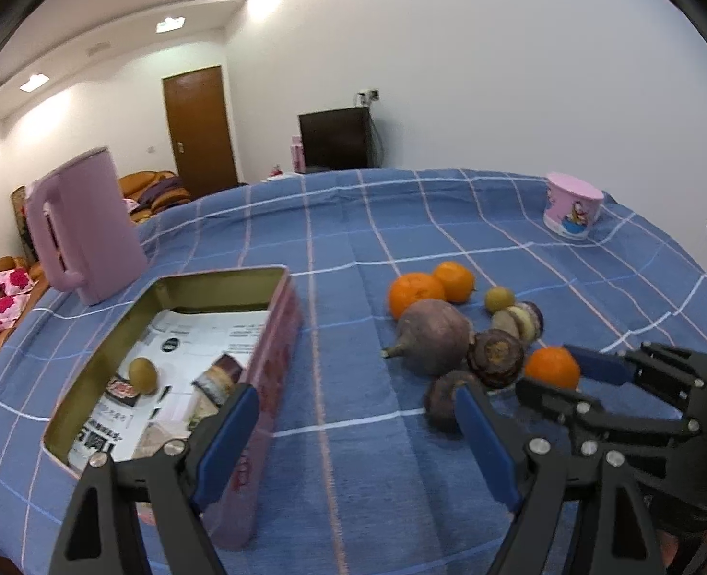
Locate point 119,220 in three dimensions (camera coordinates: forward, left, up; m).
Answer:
(0.318, 0.340, 0.106)

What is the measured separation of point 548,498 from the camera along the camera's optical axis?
4.3 centimetres

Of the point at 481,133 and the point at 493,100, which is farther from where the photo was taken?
the point at 481,133

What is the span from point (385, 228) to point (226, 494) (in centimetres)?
35.8

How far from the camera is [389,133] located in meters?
1.529

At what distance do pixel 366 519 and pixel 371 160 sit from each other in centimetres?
170.5

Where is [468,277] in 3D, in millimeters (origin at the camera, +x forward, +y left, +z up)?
(241, -99, 10)

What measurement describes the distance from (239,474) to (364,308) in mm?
169

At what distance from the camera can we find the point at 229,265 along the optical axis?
342 mm

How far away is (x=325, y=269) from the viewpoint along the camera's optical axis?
313 millimetres

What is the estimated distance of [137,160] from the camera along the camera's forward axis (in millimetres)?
2886

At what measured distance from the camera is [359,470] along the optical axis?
13.3 cm

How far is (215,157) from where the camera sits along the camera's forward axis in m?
3.637

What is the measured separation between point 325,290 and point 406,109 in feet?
4.818

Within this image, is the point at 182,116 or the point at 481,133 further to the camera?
the point at 182,116

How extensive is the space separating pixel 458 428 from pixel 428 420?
0.019 m

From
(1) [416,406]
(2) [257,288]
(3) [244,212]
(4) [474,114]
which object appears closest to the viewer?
(1) [416,406]

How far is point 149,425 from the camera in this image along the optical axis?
0.153 m

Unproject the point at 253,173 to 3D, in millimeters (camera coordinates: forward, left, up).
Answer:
(3620, 1353, 1574)

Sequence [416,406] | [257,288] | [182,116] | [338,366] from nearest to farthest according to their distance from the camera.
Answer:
1. [416,406]
2. [338,366]
3. [257,288]
4. [182,116]

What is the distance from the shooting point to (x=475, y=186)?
431mm

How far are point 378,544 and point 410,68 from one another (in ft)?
5.535

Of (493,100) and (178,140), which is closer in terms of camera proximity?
(493,100)
